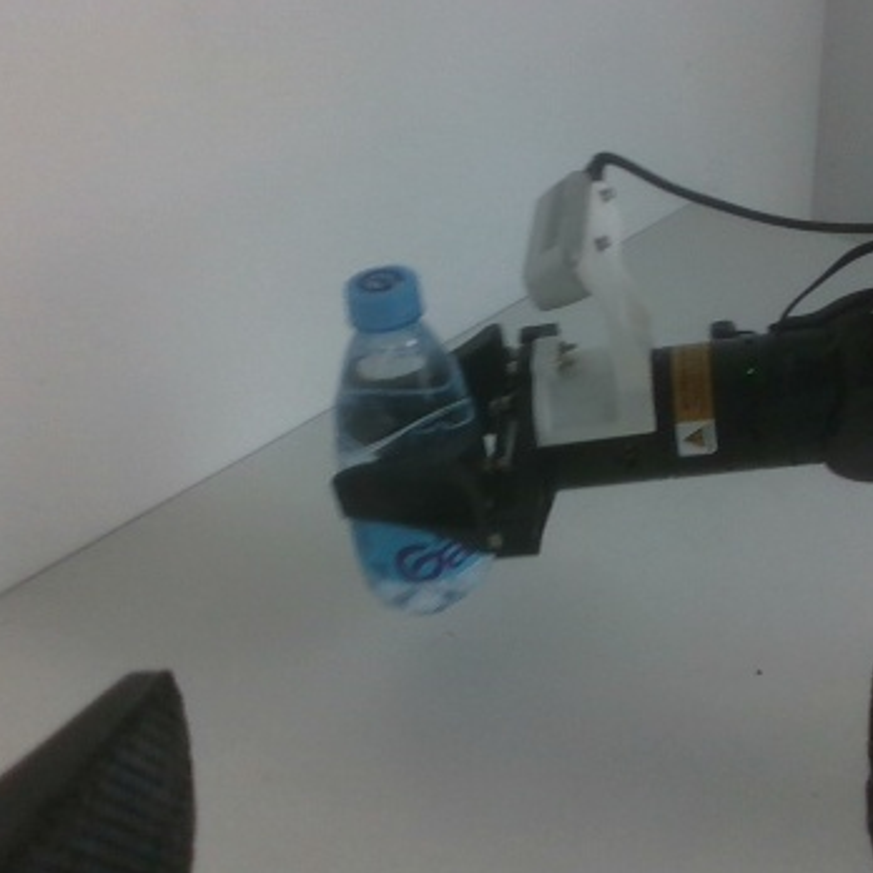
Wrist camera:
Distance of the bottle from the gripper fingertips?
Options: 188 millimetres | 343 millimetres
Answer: 343 millimetres
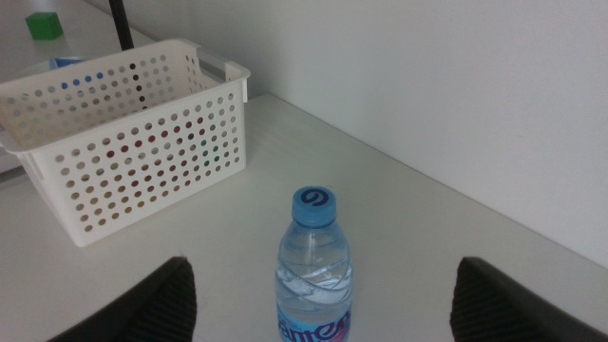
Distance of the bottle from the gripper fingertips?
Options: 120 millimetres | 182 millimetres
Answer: 182 millimetres
